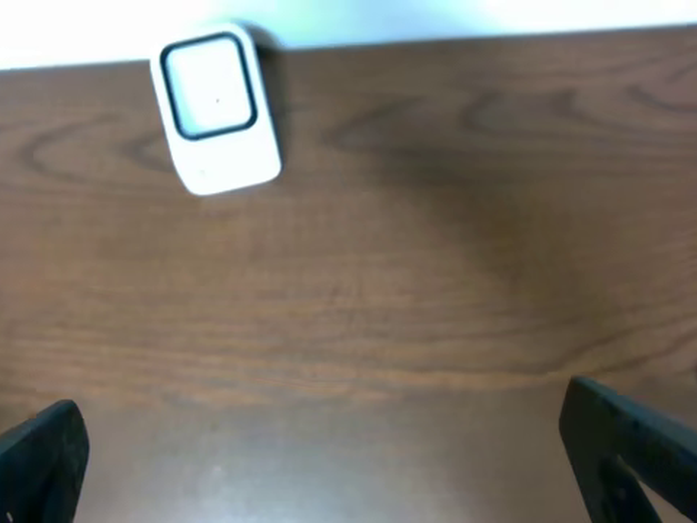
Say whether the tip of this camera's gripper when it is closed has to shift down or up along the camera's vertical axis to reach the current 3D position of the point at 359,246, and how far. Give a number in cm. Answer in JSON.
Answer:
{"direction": "up", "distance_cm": 4.9}

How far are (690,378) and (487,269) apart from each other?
0.635 feet

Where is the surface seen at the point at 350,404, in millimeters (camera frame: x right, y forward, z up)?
(1, 410, -124)

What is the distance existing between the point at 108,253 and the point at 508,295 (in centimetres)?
37.4

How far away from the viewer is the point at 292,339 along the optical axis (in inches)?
16.52

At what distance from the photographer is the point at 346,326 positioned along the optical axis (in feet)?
1.397

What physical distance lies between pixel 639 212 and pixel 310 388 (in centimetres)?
35.0

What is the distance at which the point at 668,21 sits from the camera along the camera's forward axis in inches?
19.54

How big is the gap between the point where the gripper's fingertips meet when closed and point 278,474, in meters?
0.336

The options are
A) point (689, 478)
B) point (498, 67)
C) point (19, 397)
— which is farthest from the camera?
point (498, 67)

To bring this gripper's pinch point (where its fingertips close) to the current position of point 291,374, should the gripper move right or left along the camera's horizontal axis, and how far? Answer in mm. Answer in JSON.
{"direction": "left", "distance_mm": 43}

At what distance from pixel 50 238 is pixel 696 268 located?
60.4cm

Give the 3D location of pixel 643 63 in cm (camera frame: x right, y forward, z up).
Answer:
(30.1, 50.3, 20.3)

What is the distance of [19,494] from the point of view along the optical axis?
7.1 cm

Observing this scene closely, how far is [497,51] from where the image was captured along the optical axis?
0.500 meters

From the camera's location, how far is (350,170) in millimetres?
462

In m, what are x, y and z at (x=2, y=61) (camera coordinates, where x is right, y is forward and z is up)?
(-0.363, 0.461, 0.209)

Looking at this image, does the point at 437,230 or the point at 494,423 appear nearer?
the point at 494,423

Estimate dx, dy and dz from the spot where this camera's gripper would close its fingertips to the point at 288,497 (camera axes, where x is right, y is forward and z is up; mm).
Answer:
(-43, 295, -163)

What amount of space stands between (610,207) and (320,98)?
30.0 cm

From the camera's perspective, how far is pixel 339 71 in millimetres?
487

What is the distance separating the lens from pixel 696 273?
1.486 ft

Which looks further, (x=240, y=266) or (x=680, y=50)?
(x=680, y=50)

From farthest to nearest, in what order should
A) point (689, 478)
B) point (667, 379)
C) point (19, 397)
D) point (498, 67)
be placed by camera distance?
1. point (498, 67)
2. point (667, 379)
3. point (19, 397)
4. point (689, 478)

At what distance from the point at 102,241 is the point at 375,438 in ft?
1.012

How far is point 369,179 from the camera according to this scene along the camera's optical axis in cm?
46.1

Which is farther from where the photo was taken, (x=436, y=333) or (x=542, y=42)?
(x=542, y=42)
